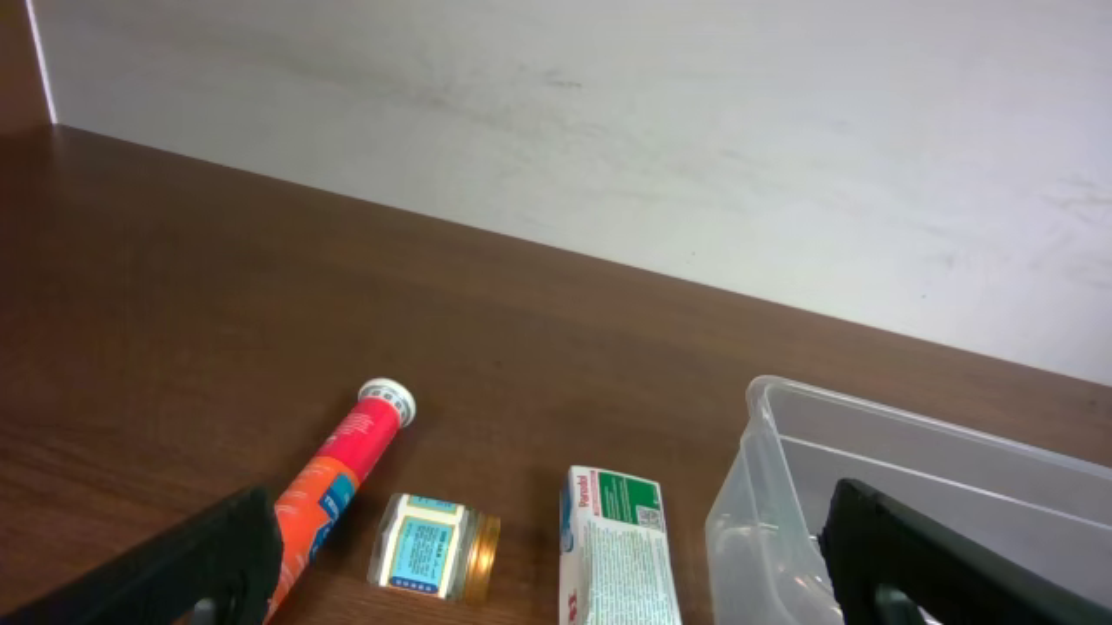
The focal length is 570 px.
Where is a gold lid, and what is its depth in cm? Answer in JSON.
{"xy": [480, 558], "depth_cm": 23.9}
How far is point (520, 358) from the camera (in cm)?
43.2
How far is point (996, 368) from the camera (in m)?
0.633
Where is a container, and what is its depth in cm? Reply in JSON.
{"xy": [438, 537], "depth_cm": 23.9}
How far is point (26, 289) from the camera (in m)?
0.365
